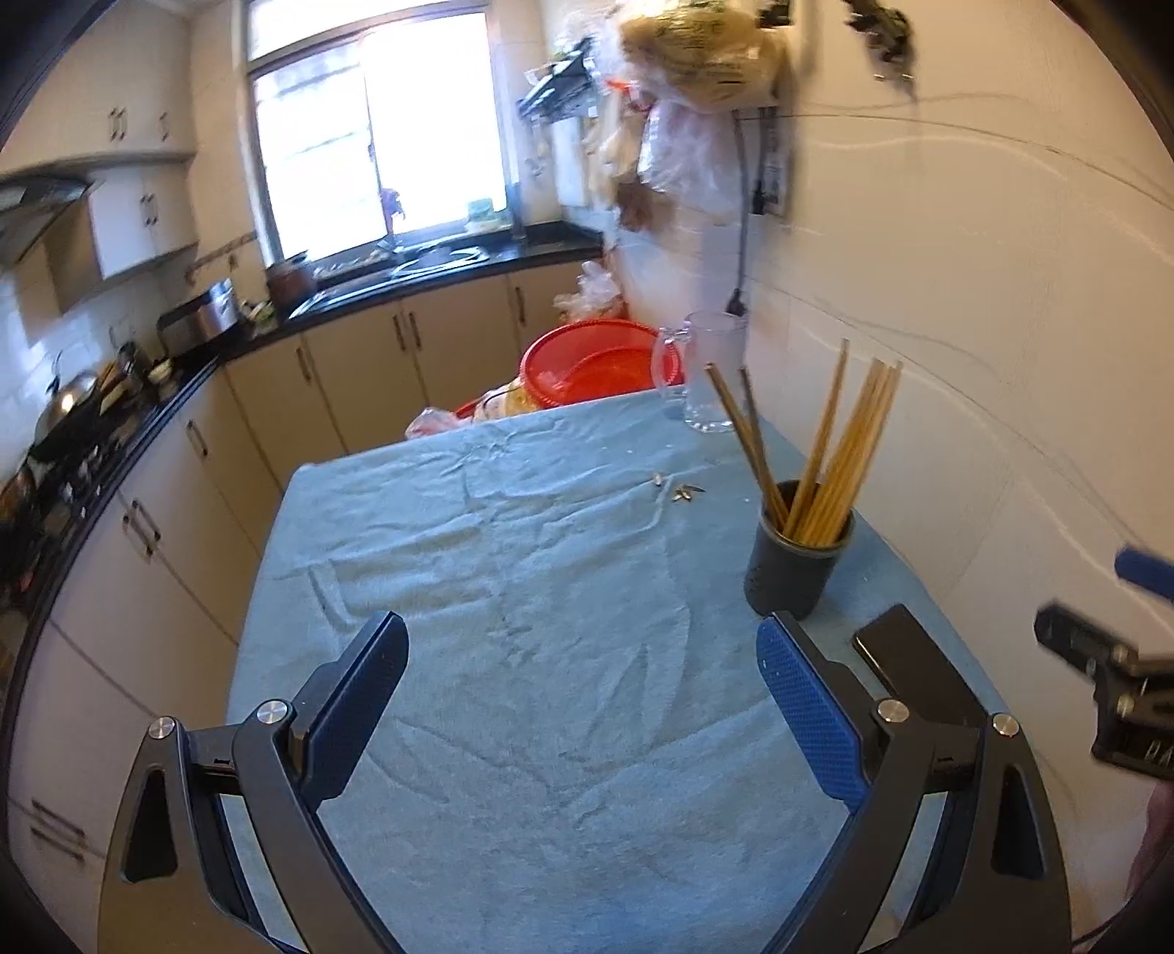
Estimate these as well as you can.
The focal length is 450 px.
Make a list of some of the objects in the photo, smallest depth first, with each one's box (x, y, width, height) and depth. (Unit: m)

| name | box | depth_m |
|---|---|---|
| black smartphone | [853, 604, 136, 123] | 0.294 |
| wooden chopstick | [814, 363, 89, 184] | 0.317 |
| wooden chopstick | [795, 359, 91, 187] | 0.325 |
| dark gray cup | [744, 480, 111, 140] | 0.328 |
| wooden chopstick | [784, 339, 65, 200] | 0.338 |
| clear glass pitcher | [652, 312, 96, 121] | 0.512 |
| clear plastic bag | [638, 100, 104, 125] | 0.597 |
| clear plastic bag | [405, 407, 67, 33] | 0.986 |
| clear plastic bag | [554, 261, 70, 60] | 1.249 |
| brown pot | [266, 252, 52, 66] | 1.392 |
| metal kitchen sink | [391, 247, 98, 31] | 1.451 |

